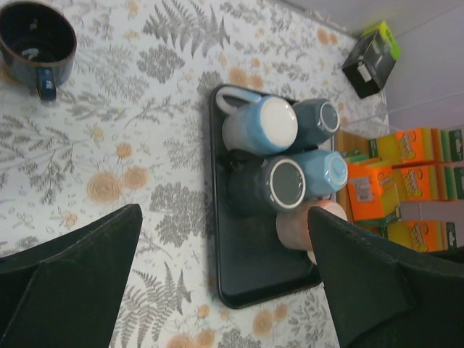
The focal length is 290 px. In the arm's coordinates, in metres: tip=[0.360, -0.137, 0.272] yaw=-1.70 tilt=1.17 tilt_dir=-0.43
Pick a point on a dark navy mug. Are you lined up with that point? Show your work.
Dark navy mug: pixel (36, 43)
Spot straight below the gripper: (109, 222)
Error right in the image ~ -0.100 m
Error up in the image ~ 0.194 m
Image right, in the arm's axes = (cos(yaw), sin(yaw)) = (cos(-1.70), sin(-1.70)) = (-0.129, -0.992)
Image up, in the arm's axes = (-sin(yaw), cos(yaw)) = (0.992, -0.129)
Move = error right * image right + error up * image up = -0.100 * (-0.129, -0.992) + 0.194 * (0.992, -0.129) = (0.205, 0.074) m
New position = tip + move = (0.360, -0.137) + (0.205, 0.074) = (0.565, -0.063) m
Distance to move = sqrt(0.205**2 + 0.074**2) = 0.218 m
Lined up (within 0.02 m)? 0.218 >= 0.02, so no
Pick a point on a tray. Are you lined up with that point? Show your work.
Tray: pixel (217, 239)
Spot straight below the gripper: (109, 222)
Error right in the image ~ 0.144 m
Error up in the image ~ -0.020 m
Image right, in the arm's axes = (cos(yaw), sin(yaw)) = (cos(-1.70), sin(-1.70)) = (-0.129, -0.992)
Image up, in the arm's axes = (-sin(yaw), cos(yaw)) = (0.992, -0.129)
Move = error right * image right + error up * image up = 0.144 * (-0.129, -0.992) + (-0.020) * (0.992, -0.129) = (-0.038, -0.140) m
New position = tip + move = (0.360, -0.137) + (-0.038, -0.140) = (0.322, -0.277) m
Distance to move = sqrt((-0.038)**2 + (-0.140)**2) = 0.145 m
Lined up (within 0.02 m)? 0.145 >= 0.02, so no
